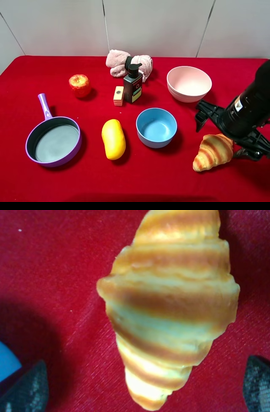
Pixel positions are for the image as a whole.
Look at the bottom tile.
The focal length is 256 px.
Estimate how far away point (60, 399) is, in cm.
21.8
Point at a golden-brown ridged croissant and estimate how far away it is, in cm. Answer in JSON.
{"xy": [169, 306], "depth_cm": 13.0}
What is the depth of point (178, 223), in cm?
13.3
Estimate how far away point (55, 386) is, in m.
0.214
